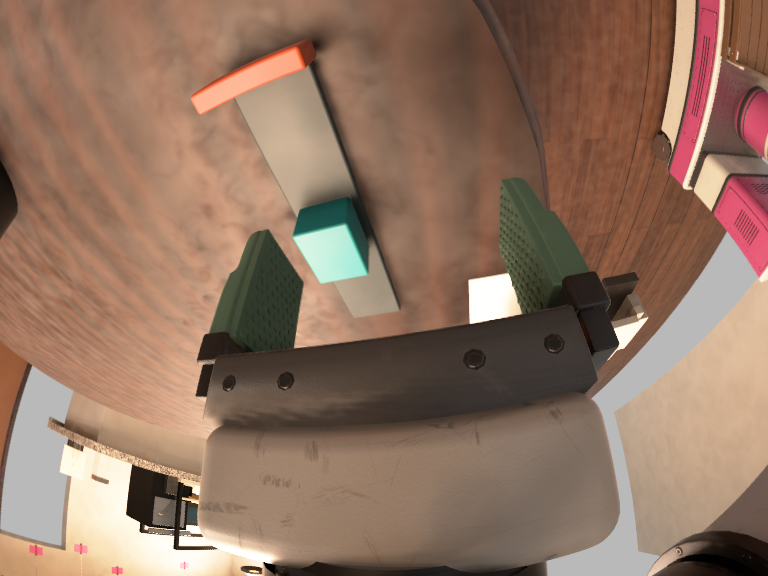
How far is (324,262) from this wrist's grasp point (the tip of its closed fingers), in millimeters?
90

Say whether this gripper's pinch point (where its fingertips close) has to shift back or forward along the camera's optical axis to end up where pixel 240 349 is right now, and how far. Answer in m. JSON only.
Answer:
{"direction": "back", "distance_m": 0.034}

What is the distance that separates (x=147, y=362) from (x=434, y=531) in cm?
61.1

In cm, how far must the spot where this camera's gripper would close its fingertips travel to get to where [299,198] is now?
10.1

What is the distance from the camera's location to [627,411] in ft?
15.342

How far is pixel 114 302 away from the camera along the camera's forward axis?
30.2 centimetres

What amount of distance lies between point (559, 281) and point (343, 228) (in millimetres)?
136

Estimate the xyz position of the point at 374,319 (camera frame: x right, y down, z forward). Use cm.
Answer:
(-1.0, 3.4, 33.6)

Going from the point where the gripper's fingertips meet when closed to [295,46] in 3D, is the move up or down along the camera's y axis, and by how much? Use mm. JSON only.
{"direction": "up", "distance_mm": 80}

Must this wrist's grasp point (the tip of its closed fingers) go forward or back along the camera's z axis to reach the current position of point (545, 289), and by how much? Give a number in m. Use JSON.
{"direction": "back", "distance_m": 0.050}

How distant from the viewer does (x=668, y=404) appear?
333.0 cm

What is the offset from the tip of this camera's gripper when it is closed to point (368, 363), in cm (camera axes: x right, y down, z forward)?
(-0.5, 3.9, -6.3)

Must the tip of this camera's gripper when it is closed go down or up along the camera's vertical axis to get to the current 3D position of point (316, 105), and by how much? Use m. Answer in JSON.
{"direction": "up", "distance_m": 0.080}

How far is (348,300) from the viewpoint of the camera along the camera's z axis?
294 millimetres

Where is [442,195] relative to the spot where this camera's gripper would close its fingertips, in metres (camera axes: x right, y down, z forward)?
(0.040, -0.044, 0.083)

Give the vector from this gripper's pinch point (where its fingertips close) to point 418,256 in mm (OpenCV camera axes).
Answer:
(27, -5, 131)

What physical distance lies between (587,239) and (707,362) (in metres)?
3.813

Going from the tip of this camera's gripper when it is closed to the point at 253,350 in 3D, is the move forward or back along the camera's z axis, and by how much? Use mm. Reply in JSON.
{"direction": "back", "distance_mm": 30}

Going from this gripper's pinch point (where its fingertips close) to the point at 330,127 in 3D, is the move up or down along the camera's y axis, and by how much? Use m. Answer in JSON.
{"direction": "up", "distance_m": 0.071}

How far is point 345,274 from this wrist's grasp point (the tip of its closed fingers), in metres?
0.095
